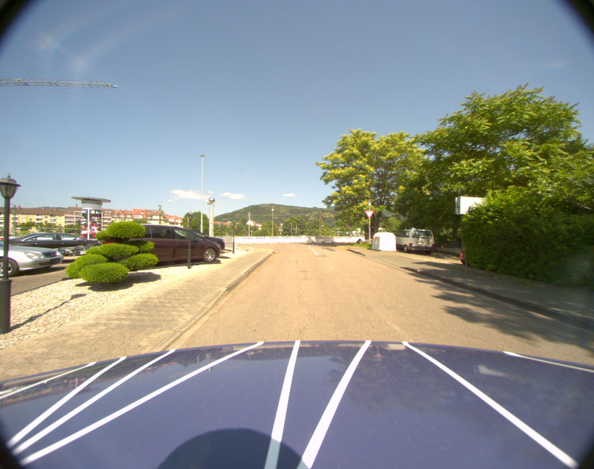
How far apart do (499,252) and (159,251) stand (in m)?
12.1

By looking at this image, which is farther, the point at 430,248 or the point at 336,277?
the point at 430,248

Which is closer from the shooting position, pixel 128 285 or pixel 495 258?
pixel 128 285

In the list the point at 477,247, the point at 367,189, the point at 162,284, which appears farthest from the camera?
the point at 367,189

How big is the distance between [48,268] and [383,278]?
12.6 m

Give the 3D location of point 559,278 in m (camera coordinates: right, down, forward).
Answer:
(6.94, 1.12, 5.54)

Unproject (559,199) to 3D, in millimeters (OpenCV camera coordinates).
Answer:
(7752, -1121, 6192)

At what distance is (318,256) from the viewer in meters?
14.9

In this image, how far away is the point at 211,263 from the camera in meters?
9.62

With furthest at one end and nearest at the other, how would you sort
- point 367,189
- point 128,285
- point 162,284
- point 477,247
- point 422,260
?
point 367,189, point 422,260, point 477,247, point 162,284, point 128,285

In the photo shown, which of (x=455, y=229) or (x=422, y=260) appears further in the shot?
(x=455, y=229)

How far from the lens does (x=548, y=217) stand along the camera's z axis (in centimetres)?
588

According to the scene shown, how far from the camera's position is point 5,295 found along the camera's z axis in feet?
17.9

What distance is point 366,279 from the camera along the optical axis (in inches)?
300

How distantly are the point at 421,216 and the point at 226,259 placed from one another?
1456cm

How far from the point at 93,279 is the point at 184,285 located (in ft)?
6.83

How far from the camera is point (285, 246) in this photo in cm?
2656

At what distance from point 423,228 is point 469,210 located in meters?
8.92

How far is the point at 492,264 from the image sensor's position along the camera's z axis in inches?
289

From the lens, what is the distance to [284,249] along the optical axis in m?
22.0

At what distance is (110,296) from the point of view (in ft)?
16.5

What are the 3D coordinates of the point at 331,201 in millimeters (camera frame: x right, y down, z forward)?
(4159, -4428, 26272)

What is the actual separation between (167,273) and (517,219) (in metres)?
12.3
